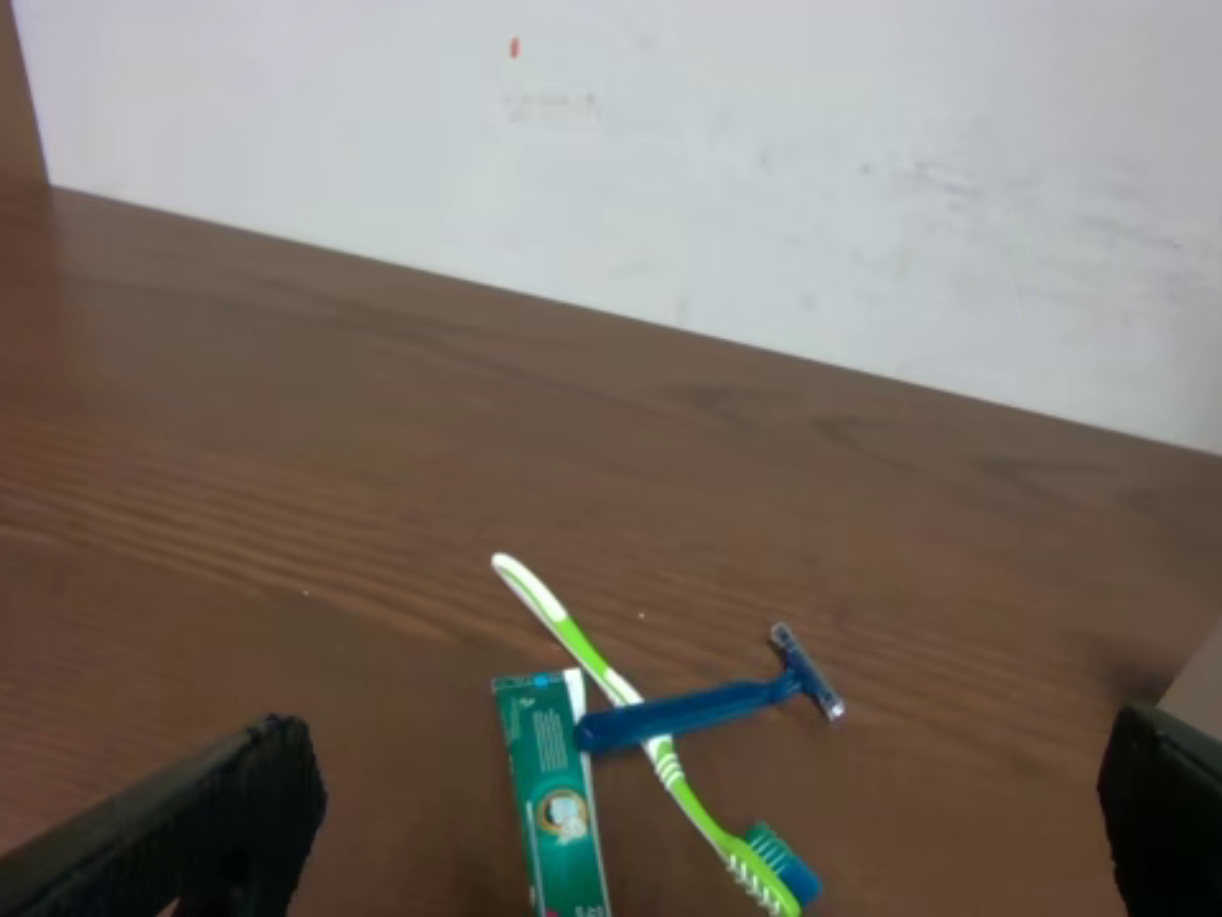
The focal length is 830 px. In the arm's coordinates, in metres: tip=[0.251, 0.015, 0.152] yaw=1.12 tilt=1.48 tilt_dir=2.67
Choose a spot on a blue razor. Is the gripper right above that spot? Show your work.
Blue razor: pixel (614, 729)
Going straight down, the gripper lands: below the image
Error right in the image: about 0.007 m
Error up in the image: about 0.130 m
Image right, in the arm's axes = (cos(yaw), sin(yaw)) = (cos(1.12), sin(1.12)) = (0.436, 0.900)
Image up, in the arm's axes = (-sin(yaw), cos(yaw)) = (-0.900, 0.436)
Move = error right * image right + error up * image up = 0.007 * (0.436, 0.900) + 0.130 * (-0.900, 0.436) = (-0.114, 0.063) m
Goal = tip + move = (0.251, 0.015) + (-0.114, 0.063) = (0.137, 0.078) m
Distance to move = sqrt((-0.114)^2 + 0.063^2) = 0.130 m
Lined up (within 0.02 m)? 0.130 >= 0.02, so no
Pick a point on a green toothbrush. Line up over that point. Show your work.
Green toothbrush: pixel (744, 854)
Going straight down, the gripper lands: below the image
Error right in the image: about 0.052 m
Error up in the image: about 0.093 m
Image right, in the arm's axes = (cos(yaw), sin(yaw)) = (cos(1.12), sin(1.12)) = (0.436, 0.900)
Image up, in the arm's axes = (-sin(yaw), cos(yaw)) = (-0.900, 0.436)
Move = error right * image right + error up * image up = 0.052 * (0.436, 0.900) + 0.093 * (-0.900, 0.436) = (-0.061, 0.087) m
Goal = tip + move = (0.251, 0.015) + (-0.061, 0.087) = (0.190, 0.102) m
Distance to move = sqrt((-0.061)^2 + 0.087^2) = 0.106 m
Lined up before the move (within 0.02 m)? 0.106 >= 0.02, so no
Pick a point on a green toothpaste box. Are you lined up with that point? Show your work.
Green toothpaste box: pixel (540, 699)
Going straight down, the gripper lands: below the image
Error right in the image: about -0.020 m
Error up in the image: about 0.142 m
Image right, in the arm's axes = (cos(yaw), sin(yaw)) = (cos(1.12), sin(1.12)) = (0.436, 0.900)
Image up, in the arm's axes = (-sin(yaw), cos(yaw)) = (-0.900, 0.436)
Move = error right * image right + error up * image up = -0.020 * (0.436, 0.900) + 0.142 * (-0.900, 0.436) = (-0.137, 0.044) m
Goal = tip + move = (0.251, 0.015) + (-0.137, 0.044) = (0.114, 0.059) m
Distance to move = sqrt((-0.137)^2 + 0.044^2) = 0.144 m
Lined up (within 0.02 m)? 0.144 >= 0.02, so no
